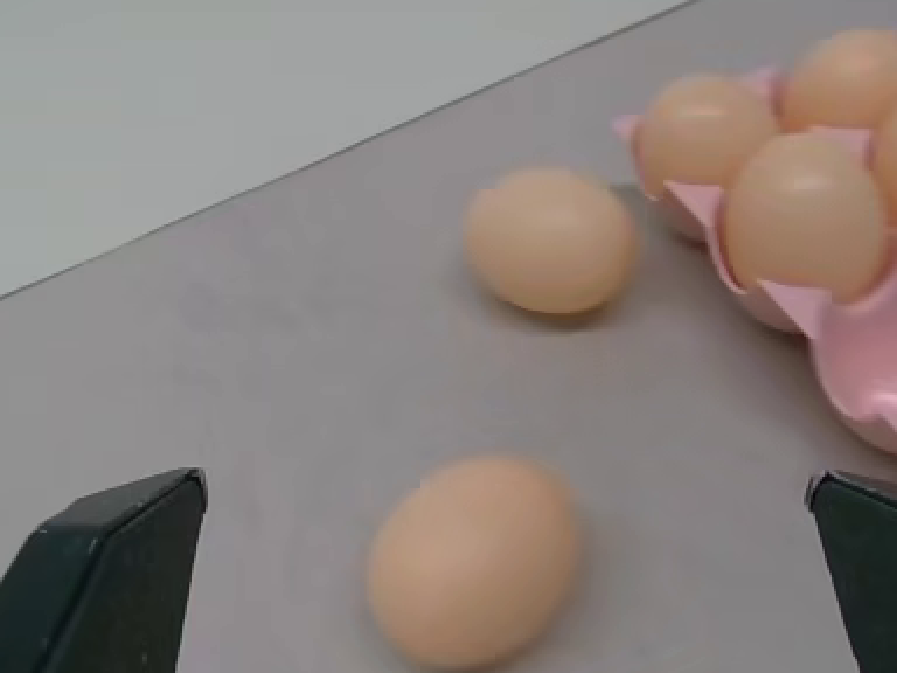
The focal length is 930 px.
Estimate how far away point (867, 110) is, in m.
0.247
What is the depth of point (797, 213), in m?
0.218
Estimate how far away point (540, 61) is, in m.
0.343
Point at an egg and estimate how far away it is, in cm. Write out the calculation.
Pixel: (475, 557)
Endpoints: (395, 645), (560, 480)
Apparent size = sqrt((560 - 395)^2 + (645 - 480)^2) = 233 px
Physical size ≈ 4.7 cm
Distance from the camera = focal length * physical size / apparent size = 930 * 4.7 / 233 = 18.8 cm
